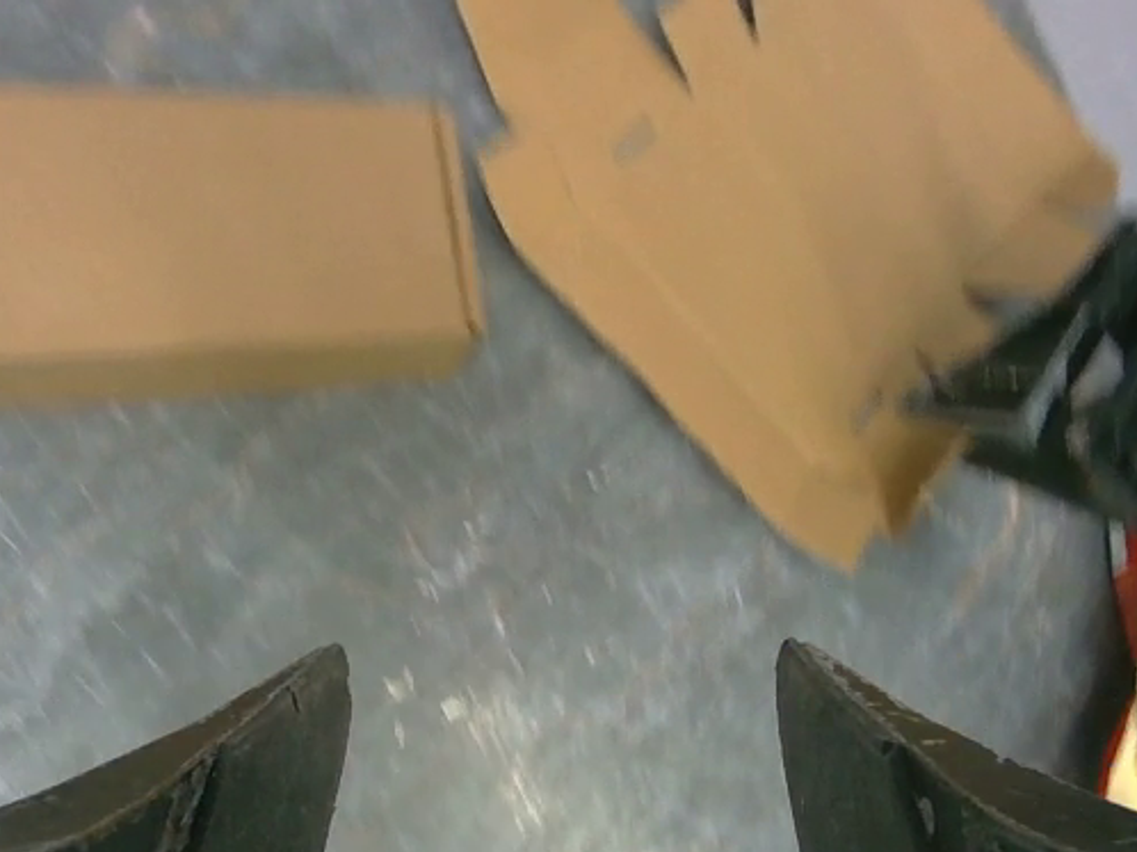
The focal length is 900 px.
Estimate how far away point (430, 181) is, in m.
0.335
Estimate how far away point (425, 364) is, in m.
0.355
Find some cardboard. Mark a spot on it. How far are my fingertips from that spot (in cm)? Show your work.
Where the fingertips would meet: pixel (559, 667), depth ≈ 14.9 cm
Cardboard: pixel (110, 240), depth ≈ 29.3 cm
Forward = object depth - fingertip depth = 29.3 - 14.9 = 14.4 cm
Right of the fingertips ≈ -15.0 cm
Down from the fingertips ≈ -12.1 cm
Distance = √(forward² + right² + down²) = √(14.4² + (-15.0)² + (-12.1)²) = 24.1 cm
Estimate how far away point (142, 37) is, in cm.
35.5
